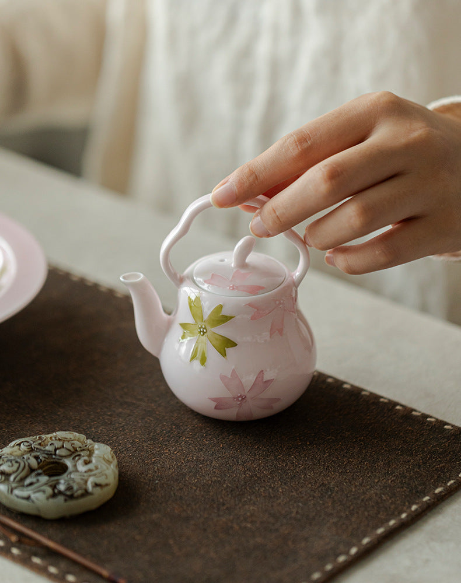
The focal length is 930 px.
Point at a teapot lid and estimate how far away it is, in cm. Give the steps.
Pixel: (238, 272)
Opposite edges: (192, 274), (285, 270)
Size in the image = √((285 − 192)² + (274 − 270)²) = 93 px
True size ≈ 4.1 cm
Distance from the camera = focal length × true size / size in the image = 930 × 4.1 / 93 = 41.0 cm
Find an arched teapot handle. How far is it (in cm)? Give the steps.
Pixel: (205, 205)
Opposite edges: (167, 235), (306, 246)
Size in the image = √((306 − 167)² + (246 − 235)²) = 139 px
True size ≈ 6.0 cm
Distance from the camera = focal length × true size / size in the image = 930 × 6.0 / 139 = 40.1 cm
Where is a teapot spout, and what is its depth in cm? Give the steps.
Pixel: (147, 312)
Opposite edges: (135, 271), (158, 357)
Size in the image = √((158 − 135)² + (357 − 271)²) = 89 px
True size ≈ 4.0 cm
Distance from the camera = focal length × true size / size in the image = 930 × 4.0 / 89 = 41.8 cm
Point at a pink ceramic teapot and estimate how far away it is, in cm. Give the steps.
Pixel: (229, 327)
Opposite edges: (174, 229), (274, 413)
Size in the image = √((274 − 174)² + (413 − 229)²) = 209 px
True size ≈ 9.1 cm
Distance from the camera = focal length × true size / size in the image = 930 × 9.1 / 209 = 40.5 cm
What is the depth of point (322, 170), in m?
0.382
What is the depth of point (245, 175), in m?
0.392
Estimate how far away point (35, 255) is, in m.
0.499
